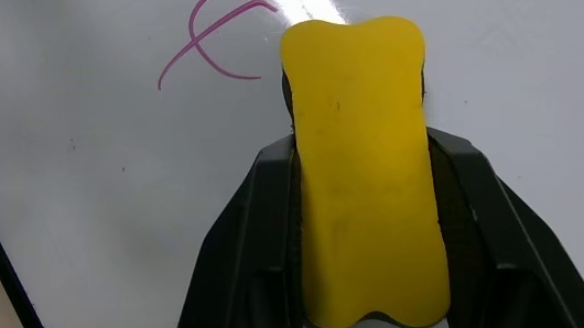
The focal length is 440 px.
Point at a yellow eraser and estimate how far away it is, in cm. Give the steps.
Position in the image: (361, 175)
Edge pixels: (352, 24), (378, 312)
Span in pixels = sqrt((378 - 352)^2 + (312 - 24)^2) = 289 px
Physical span ≈ 6.0 cm
Depth = focal length * physical span / span in pixels = 440 * 6.0 / 289 = 9.1 cm
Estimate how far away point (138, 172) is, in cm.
12.5
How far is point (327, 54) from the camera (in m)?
0.097
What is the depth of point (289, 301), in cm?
6.3
